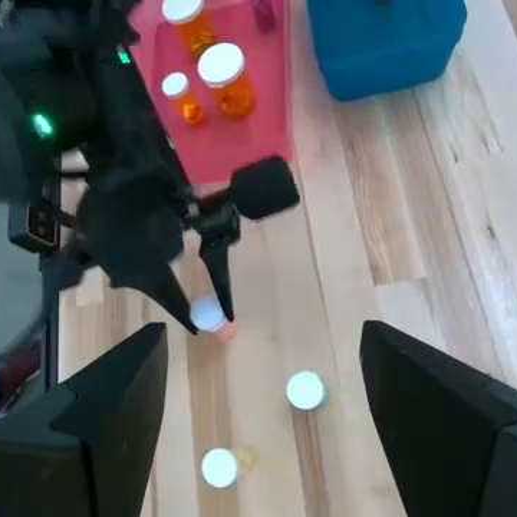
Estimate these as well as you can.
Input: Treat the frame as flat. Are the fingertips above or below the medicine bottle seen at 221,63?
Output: Below.
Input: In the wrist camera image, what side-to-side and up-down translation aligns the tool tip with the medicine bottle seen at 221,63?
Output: Left by 5 mm, then up by 78 mm.
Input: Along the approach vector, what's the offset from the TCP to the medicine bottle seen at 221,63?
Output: 390 mm.
